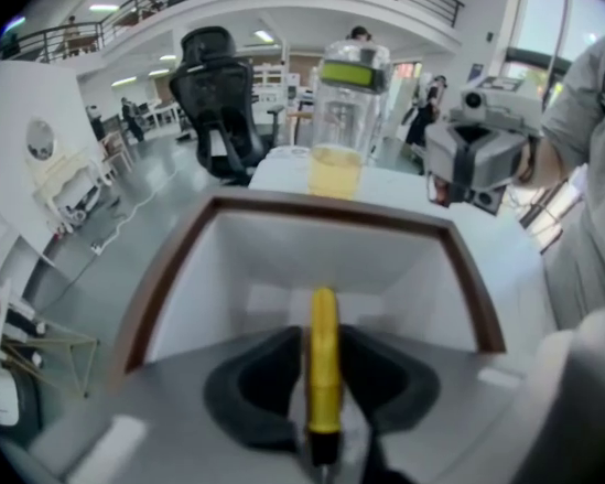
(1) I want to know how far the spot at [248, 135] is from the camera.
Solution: about 88.6 centimeters
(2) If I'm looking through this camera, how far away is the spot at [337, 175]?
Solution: about 17.4 centimeters
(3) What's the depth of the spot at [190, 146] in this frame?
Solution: about 236.9 centimeters
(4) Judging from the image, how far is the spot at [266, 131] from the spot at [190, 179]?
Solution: about 169.3 centimeters
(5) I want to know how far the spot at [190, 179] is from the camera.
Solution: about 166.7 centimeters
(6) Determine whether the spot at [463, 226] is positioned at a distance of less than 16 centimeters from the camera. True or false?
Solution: false
